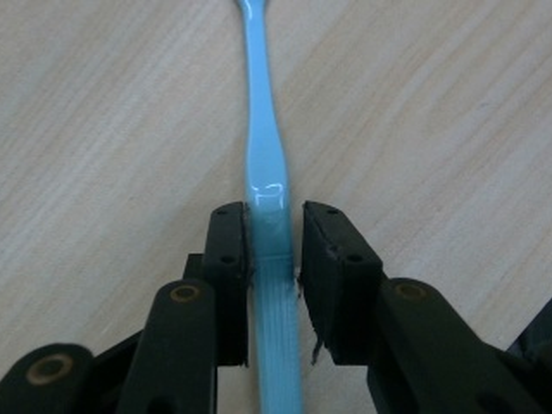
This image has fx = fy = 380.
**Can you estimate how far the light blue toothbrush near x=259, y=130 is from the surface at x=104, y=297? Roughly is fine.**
3 inches

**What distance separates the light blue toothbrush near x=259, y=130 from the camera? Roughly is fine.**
4 inches

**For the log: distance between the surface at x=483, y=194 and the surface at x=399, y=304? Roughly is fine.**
3 inches

